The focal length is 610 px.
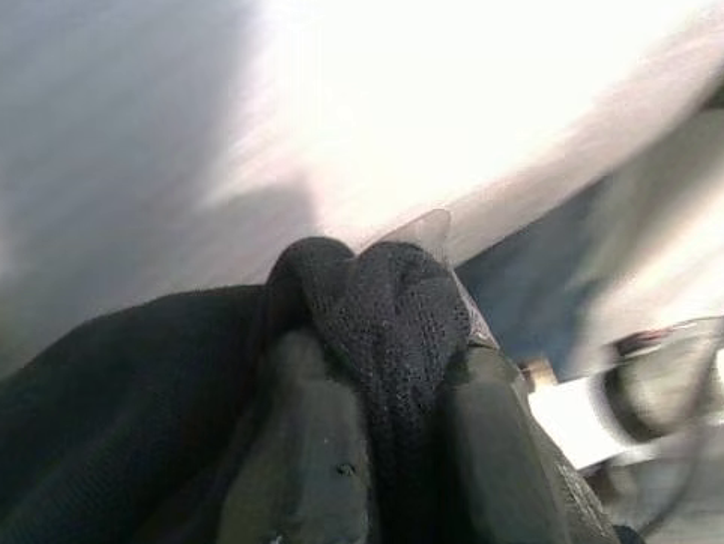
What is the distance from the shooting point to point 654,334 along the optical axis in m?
0.35

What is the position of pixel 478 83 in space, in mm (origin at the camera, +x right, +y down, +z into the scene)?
(34, -55, 183)

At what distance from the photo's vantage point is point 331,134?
0.16 metres

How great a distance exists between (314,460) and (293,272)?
44 mm

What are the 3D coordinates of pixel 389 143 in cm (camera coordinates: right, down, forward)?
(0.8, -3.7, 17.8)

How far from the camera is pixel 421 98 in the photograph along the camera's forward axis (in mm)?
171

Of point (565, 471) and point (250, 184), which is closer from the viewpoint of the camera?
point (565, 471)

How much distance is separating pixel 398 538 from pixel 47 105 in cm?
9.1

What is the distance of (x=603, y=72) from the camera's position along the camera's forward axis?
9.02 inches

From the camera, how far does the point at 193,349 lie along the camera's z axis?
9.6 centimetres

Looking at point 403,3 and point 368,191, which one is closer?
point 403,3

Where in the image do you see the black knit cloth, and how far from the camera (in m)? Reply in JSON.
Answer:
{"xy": [368, 313], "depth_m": 0.079}

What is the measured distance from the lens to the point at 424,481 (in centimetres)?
6.7

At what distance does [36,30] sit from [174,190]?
0.05 m

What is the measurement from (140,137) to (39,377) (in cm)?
5.0

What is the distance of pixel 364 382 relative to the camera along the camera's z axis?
0.238ft

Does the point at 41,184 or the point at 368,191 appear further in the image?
the point at 368,191

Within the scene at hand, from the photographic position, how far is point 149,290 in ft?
0.52
